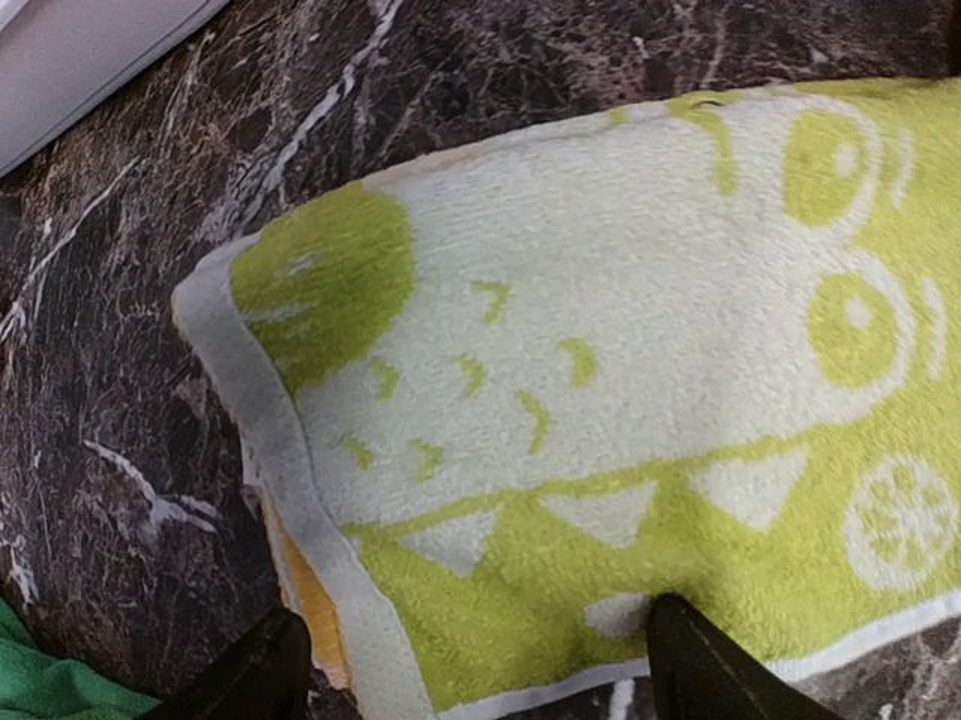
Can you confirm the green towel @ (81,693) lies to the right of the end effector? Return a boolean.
False

